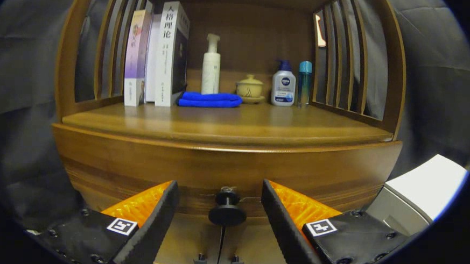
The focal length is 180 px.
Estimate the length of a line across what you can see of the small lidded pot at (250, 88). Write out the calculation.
Physical span ≈ 6.8 cm
Edge pixels: (236, 89), (262, 89)
Span in pixels = 262 - 236 = 26 px
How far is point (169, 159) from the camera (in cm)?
16.6
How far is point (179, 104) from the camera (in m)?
0.356
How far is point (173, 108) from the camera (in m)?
0.331
